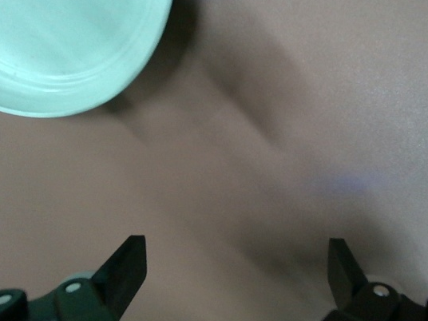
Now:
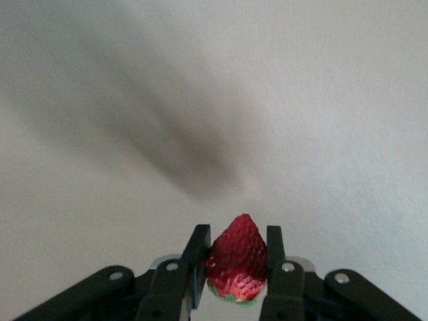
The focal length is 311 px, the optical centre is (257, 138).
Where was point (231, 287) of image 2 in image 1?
out of view
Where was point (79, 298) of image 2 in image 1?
on the gripper
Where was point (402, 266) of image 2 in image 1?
out of view
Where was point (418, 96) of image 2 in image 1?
out of view
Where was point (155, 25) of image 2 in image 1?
[332, 132]
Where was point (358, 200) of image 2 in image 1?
out of view
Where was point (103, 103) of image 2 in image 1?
[282, 189]
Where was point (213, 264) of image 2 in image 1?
moved
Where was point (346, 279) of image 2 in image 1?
on the gripper
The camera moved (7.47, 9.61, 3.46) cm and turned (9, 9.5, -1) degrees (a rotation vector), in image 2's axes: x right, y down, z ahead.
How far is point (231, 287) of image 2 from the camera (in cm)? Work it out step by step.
Match in image 1: out of view, so can't triangulate
Depth: about 13.2 cm
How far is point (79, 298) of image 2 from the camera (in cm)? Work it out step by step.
Match in image 1: it moves with the camera, so can't triangulate
Depth: about 9.7 cm
